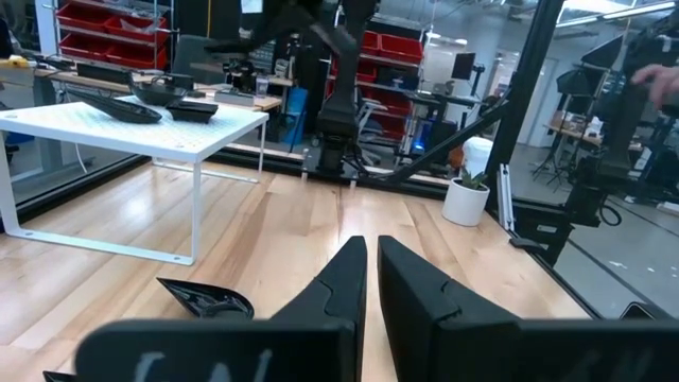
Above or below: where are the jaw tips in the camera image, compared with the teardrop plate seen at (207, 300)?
Above.
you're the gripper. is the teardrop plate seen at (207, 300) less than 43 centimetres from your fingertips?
Yes.
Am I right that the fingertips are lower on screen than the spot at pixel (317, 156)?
Yes.
